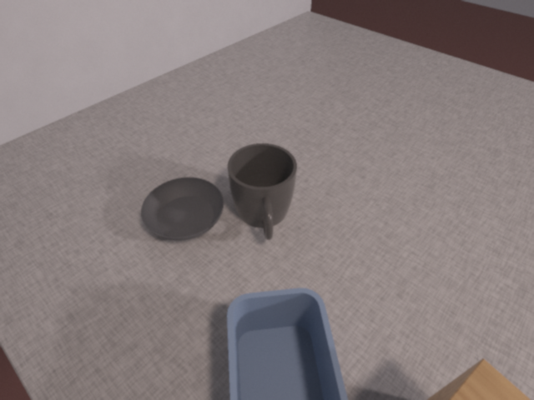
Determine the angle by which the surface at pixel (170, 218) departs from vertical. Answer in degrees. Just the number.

90

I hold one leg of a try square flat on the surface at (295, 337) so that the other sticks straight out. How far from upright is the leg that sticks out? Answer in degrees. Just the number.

0

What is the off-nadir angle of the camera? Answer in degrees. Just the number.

43

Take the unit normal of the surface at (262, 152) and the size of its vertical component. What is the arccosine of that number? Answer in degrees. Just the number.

89

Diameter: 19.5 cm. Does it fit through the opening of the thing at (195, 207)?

No

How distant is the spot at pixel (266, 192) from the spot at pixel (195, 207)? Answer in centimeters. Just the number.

14.1

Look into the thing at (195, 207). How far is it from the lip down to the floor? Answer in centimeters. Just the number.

2.4

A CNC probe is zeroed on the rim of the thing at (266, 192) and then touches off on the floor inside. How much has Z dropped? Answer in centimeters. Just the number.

8.7

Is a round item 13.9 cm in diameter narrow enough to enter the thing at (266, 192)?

No

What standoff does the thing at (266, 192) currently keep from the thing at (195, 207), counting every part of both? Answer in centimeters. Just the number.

1.3

